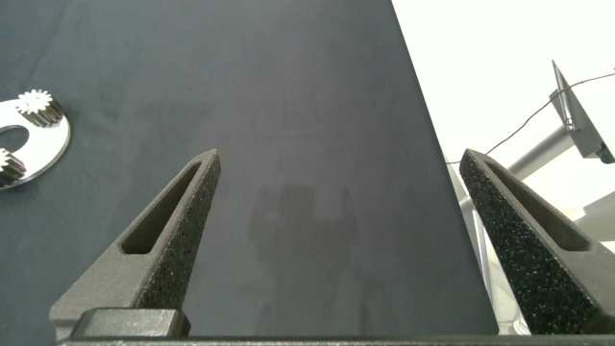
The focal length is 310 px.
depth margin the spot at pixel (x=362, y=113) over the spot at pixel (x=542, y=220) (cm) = 39
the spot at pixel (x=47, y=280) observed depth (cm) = 33
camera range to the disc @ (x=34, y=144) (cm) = 40
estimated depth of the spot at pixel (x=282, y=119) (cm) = 47
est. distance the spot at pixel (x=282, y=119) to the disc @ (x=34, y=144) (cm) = 33
